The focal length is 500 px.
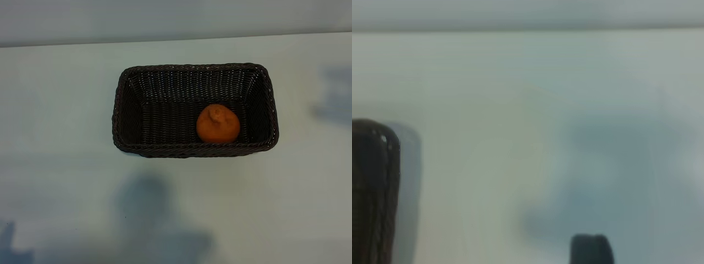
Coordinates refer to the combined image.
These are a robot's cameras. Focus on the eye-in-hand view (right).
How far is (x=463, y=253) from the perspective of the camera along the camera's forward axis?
19.19 inches

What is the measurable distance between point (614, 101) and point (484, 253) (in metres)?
0.223

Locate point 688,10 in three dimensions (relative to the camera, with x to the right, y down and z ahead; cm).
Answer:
(19.3, -14.6, 59.9)

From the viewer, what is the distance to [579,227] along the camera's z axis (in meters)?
0.500

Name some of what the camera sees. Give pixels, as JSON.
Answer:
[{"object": "basket", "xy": [390, 186]}]

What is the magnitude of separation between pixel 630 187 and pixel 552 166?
84 mm

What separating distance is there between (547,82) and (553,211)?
15.7 cm

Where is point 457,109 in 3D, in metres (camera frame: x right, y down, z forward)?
(-0.079, -0.025, 0.561)

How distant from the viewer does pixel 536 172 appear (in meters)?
0.527

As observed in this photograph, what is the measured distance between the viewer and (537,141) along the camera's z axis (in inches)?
21.42

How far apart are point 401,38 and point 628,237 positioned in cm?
35.1

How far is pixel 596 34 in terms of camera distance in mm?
616

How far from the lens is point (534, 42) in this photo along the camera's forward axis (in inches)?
23.92

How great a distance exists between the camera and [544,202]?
512 millimetres

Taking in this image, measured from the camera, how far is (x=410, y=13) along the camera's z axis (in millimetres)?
584
